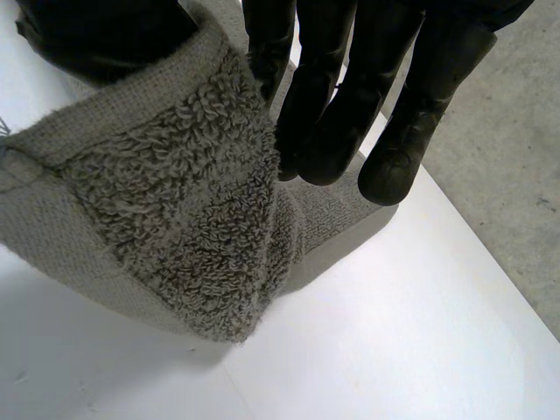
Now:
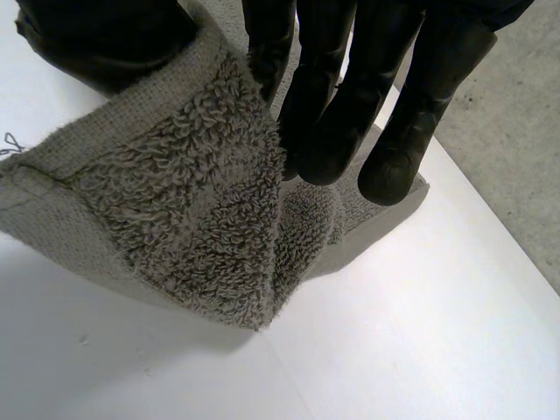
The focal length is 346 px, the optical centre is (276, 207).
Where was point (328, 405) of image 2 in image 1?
out of view
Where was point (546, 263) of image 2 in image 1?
[517, 273]
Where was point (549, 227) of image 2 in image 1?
[519, 238]
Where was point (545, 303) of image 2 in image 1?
[515, 312]
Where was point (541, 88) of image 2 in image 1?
[508, 104]
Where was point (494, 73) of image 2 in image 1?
[465, 88]
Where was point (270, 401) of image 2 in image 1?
out of view
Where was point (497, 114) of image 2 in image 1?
[468, 127]
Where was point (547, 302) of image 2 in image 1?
[517, 311]
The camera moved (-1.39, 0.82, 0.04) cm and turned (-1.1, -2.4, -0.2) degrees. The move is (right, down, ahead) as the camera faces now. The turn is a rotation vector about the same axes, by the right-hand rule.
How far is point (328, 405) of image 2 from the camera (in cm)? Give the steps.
In image 1: out of view, so can't triangulate
Depth ≈ 16.3 cm
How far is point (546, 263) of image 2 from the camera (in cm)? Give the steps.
In image 1: (517, 273)
Lens distortion: small
With the camera's turn undone = (517, 273) rotated by (1.1, 2.4, 0.2) degrees = (538, 269)
Parallax in x = 538 - 546 = -8 px, too small to triangulate
Depth ≈ 54.5 cm
